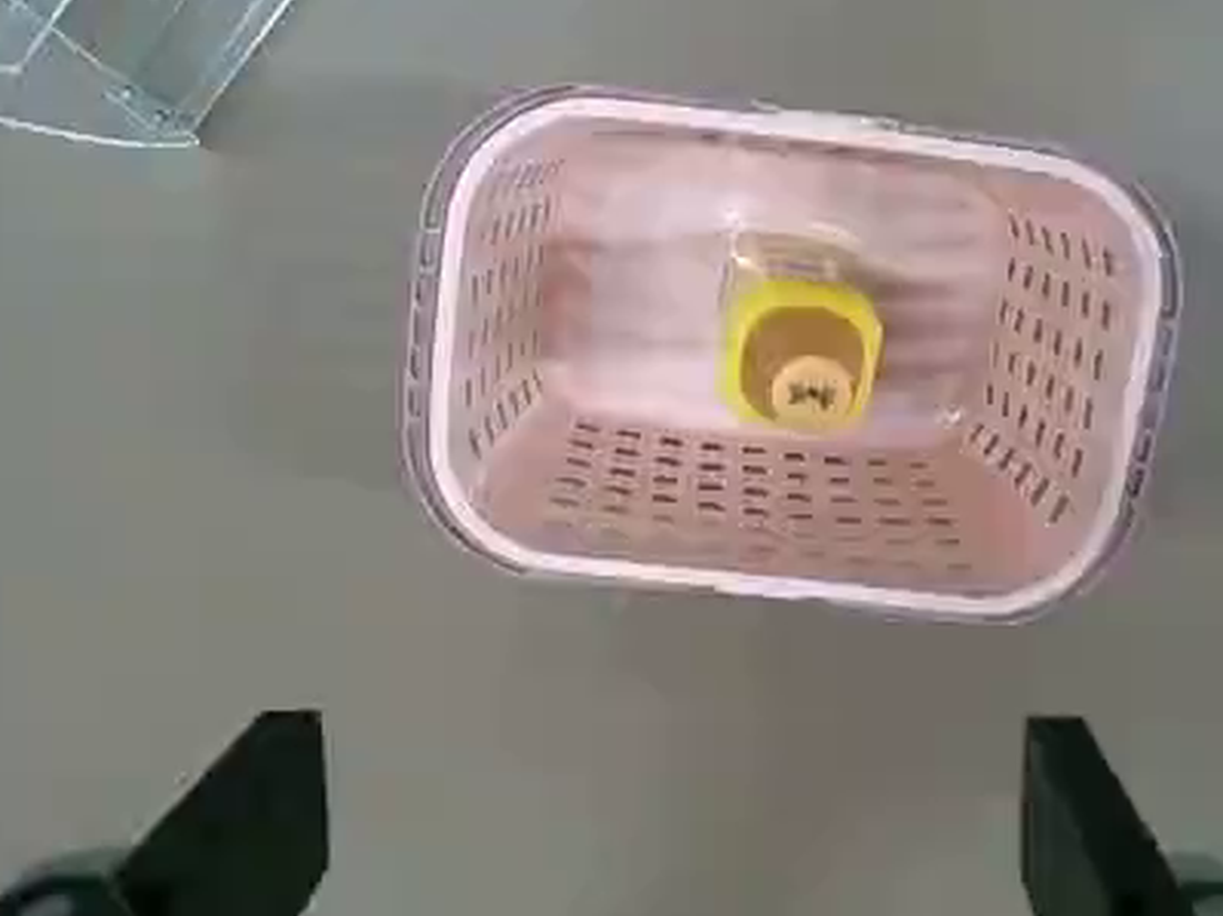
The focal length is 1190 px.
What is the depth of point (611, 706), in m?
0.690
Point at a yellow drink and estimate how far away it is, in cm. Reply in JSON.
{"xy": [798, 353], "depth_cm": 45.9}
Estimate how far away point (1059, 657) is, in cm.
69.4
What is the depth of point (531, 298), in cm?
59.9
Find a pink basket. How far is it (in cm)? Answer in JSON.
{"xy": [513, 485], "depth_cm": 52.6}
